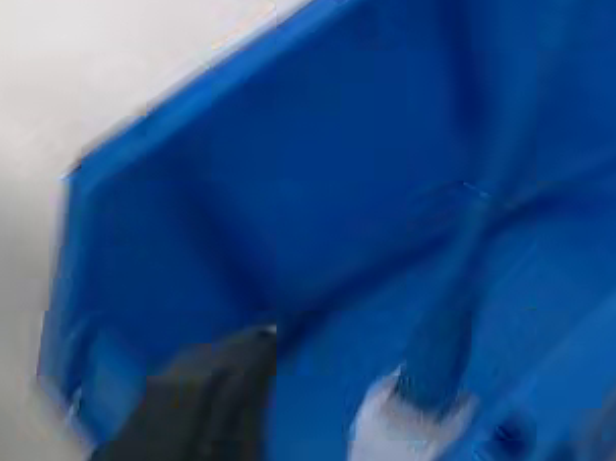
I need to know: is the point at (236, 163) over 10 cm from the camera? Yes or no?
yes
Given 11 cm, is the point at (78, 378) nearer the camera than that? Yes or no?
no
So how far away from us is the point at (202, 108) in this picture in cm? Just the number.
18.7
Could you tell me how far apart the point at (202, 108) and the point at (454, 59) really are in cm? Just the number.
7.3
How far back from the point at (192, 364) is the point at (454, 59) along the optical axis in cm? Just the number.
13.1
Determine whether the point at (596, 364) is positioned farther from the camera than the point at (249, 108). Yes or no?
no
